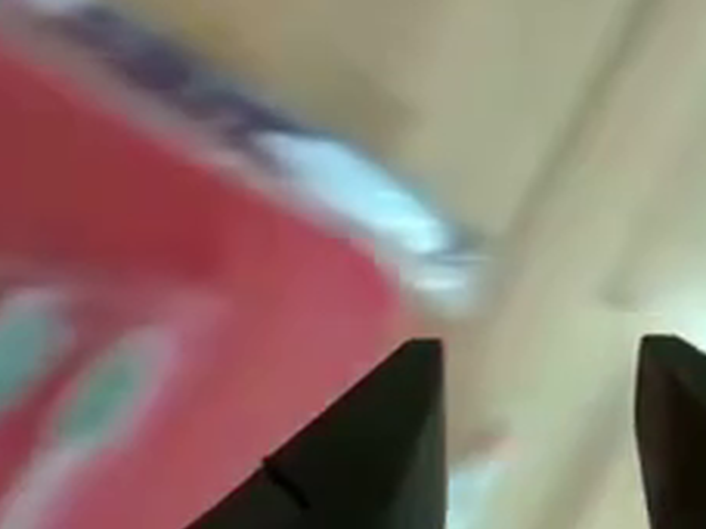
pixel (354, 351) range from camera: 27.3 centimeters
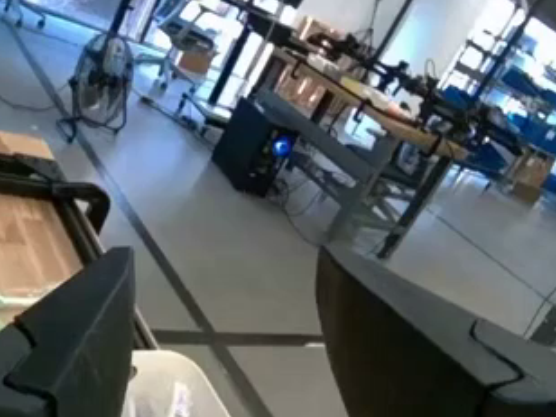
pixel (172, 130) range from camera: 405.6 centimeters
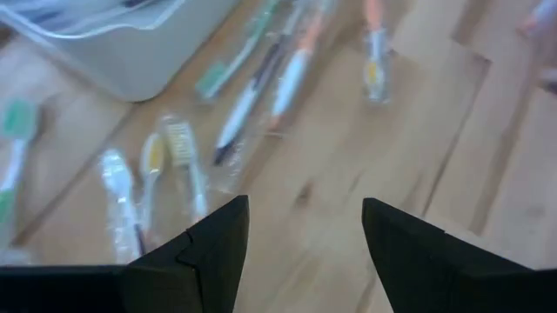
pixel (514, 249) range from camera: 20.4 centimeters
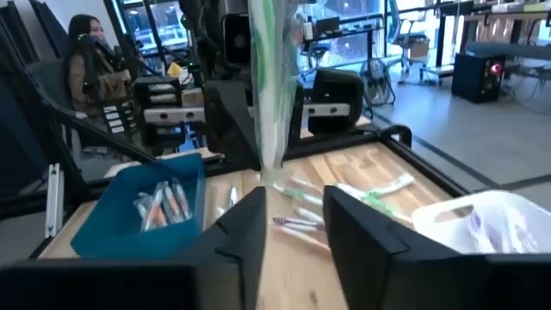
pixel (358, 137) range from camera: 69.3 centimeters
